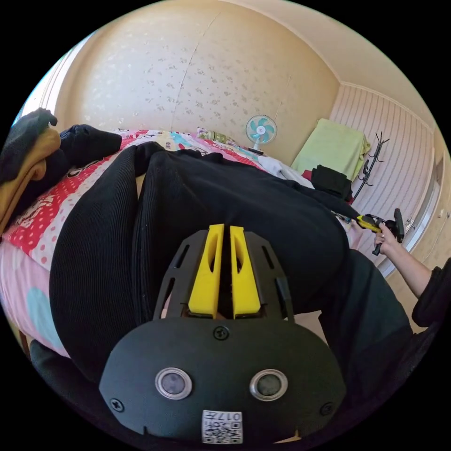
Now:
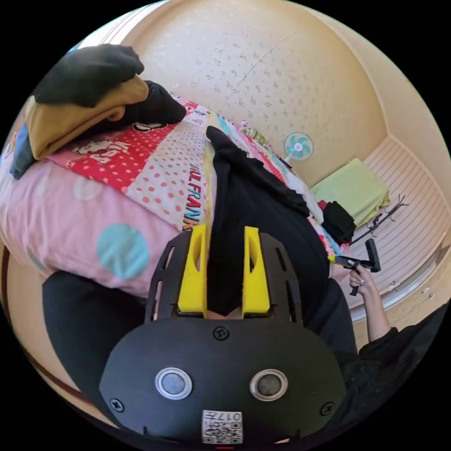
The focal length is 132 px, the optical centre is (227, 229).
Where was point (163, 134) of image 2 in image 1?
[93, 169]
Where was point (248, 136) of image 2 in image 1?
[208, 140]
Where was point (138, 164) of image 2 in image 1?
[53, 213]
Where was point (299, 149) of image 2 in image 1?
[262, 131]
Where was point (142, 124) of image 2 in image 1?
[77, 169]
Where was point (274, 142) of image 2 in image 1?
[236, 135]
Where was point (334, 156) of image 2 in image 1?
[299, 125]
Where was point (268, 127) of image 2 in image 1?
[224, 123]
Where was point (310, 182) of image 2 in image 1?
[288, 159]
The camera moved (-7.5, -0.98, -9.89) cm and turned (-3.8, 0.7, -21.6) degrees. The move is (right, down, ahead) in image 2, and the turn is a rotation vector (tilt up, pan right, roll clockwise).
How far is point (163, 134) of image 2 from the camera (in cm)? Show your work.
Match in image 1: (93, 169)
Lens distortion: too large to triangulate
Estimated depth ≈ 27.8 cm
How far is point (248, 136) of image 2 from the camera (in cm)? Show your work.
Match in image 1: (208, 140)
Lens distortion: too large to triangulate
Estimated depth ≈ 121.1 cm
